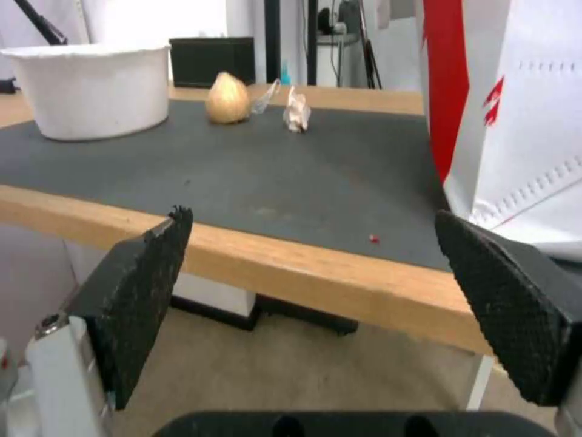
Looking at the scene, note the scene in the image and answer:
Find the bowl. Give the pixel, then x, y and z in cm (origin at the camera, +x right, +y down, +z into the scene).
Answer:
(91, 85), at (-27.5, -13.6, 40.1)

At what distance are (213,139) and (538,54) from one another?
1.219 feet

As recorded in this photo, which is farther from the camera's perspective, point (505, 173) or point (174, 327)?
point (174, 327)

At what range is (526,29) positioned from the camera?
0.586 ft

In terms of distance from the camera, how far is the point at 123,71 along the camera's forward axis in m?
0.419

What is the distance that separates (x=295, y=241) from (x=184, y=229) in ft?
0.414

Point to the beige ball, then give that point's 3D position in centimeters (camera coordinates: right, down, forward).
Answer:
(227, 98), at (-10.5, -14.8, 48.6)

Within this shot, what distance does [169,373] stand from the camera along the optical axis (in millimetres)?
1016

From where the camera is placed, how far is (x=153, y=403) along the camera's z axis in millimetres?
938

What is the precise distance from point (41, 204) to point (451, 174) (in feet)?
1.263

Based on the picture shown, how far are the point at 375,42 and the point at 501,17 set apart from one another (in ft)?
9.306

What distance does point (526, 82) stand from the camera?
0.184 meters

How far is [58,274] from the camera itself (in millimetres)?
1197

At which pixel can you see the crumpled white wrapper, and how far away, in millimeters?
[297,109], 451 millimeters

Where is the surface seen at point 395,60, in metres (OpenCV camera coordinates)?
(0.966, -1.092, 2.712)

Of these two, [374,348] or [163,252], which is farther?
[374,348]

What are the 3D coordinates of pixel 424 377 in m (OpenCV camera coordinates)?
(0.477, 0.428, 1.043)

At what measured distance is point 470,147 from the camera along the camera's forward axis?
0.698ft

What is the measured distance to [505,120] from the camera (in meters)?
0.193

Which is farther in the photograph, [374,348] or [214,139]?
[374,348]
